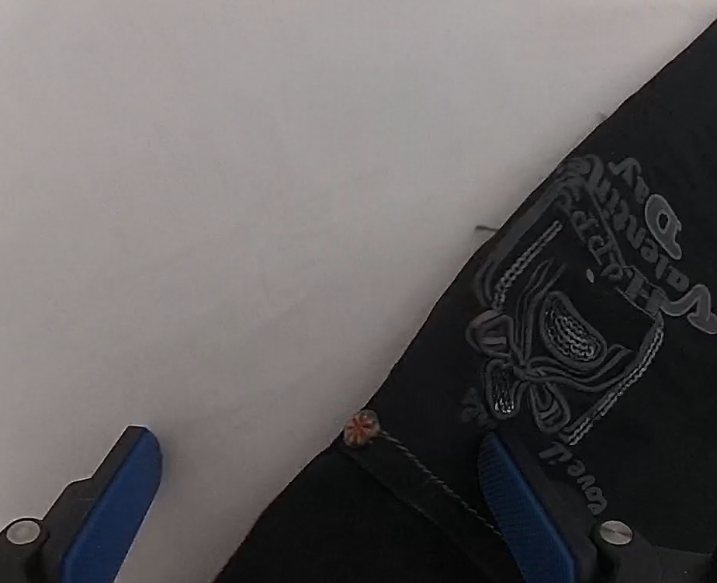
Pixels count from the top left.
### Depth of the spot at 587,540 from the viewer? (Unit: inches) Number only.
2.8

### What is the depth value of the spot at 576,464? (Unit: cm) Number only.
10.4

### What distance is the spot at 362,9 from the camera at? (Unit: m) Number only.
0.148

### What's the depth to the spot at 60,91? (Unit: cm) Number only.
13.4

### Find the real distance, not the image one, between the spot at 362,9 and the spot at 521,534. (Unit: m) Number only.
0.166

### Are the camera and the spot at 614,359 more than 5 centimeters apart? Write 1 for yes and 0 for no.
1

